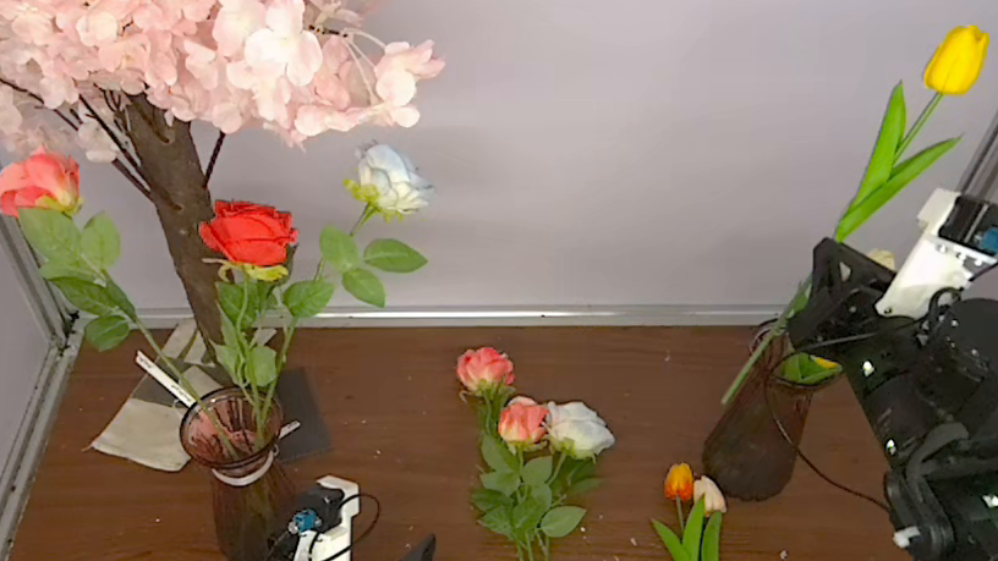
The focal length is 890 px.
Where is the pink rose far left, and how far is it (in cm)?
(493, 504), 102.5 cm
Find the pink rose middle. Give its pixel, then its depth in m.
(522, 423), 1.055 m
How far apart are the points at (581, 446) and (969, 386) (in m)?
0.56
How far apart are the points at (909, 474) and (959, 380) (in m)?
0.07
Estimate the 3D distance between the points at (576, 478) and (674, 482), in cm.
11.2
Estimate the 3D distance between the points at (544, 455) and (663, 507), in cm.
15.1
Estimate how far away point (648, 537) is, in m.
1.01
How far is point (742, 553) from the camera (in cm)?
100.3
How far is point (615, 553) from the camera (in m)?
1.00
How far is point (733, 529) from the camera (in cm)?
101.5
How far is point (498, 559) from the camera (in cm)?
99.7
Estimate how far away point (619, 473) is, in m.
1.06
